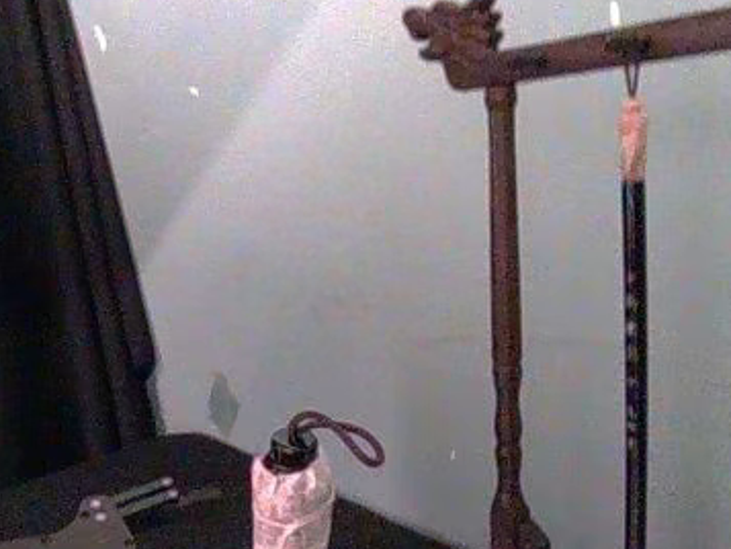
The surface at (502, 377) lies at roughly 37.5 cm from the camera.
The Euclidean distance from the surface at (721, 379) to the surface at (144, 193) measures 64.2 cm.
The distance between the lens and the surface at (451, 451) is 61.0 cm.
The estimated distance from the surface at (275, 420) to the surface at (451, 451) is 24.1 cm.
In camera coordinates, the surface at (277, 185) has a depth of 70.3 cm.
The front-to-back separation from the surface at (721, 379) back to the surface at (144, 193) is 45.1 cm.
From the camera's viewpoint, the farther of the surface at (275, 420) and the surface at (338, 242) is the surface at (275, 420).
